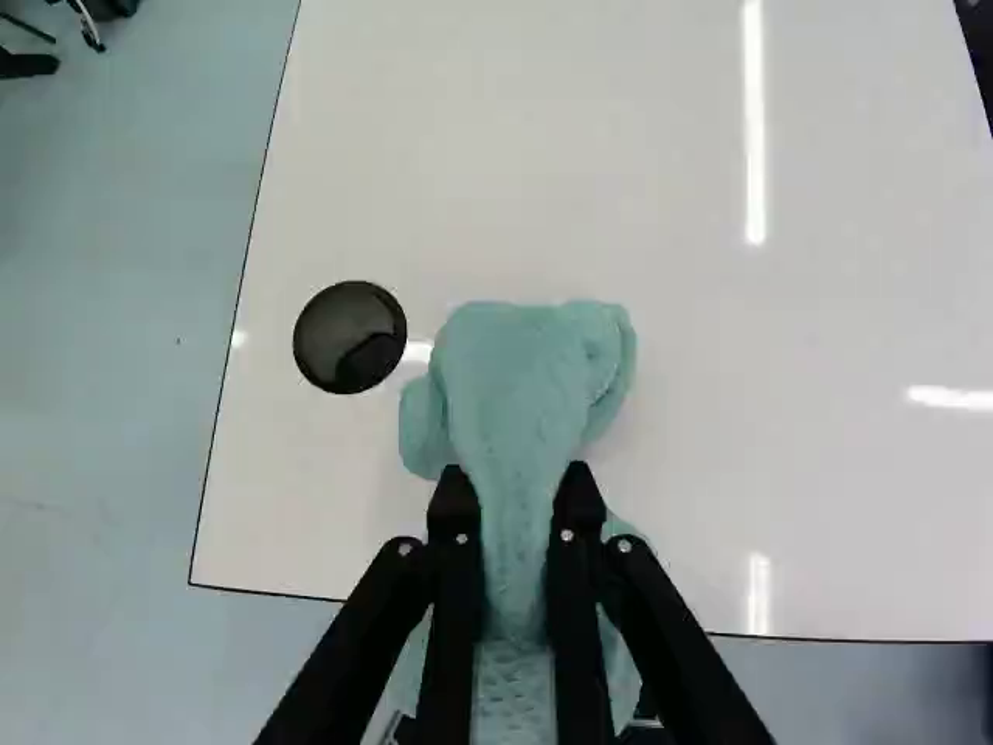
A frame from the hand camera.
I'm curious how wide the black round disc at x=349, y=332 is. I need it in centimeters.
I'd estimate 8.8 centimeters.

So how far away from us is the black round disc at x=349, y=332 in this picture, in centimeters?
28.2 centimeters.

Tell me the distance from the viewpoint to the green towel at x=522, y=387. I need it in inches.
It's roughly 5.9 inches from the lens.

